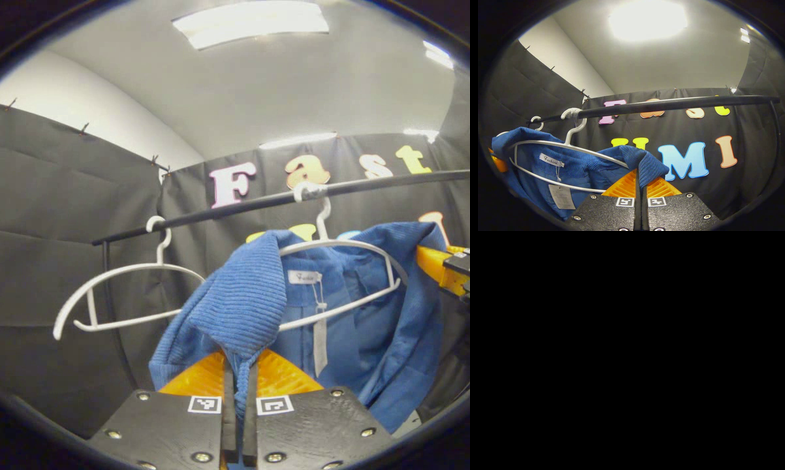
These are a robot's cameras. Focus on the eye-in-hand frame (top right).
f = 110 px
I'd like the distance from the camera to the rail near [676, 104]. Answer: 14.1 cm.
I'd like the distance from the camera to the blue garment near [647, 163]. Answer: 12.7 cm.
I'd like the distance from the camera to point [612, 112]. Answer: 17.8 cm.
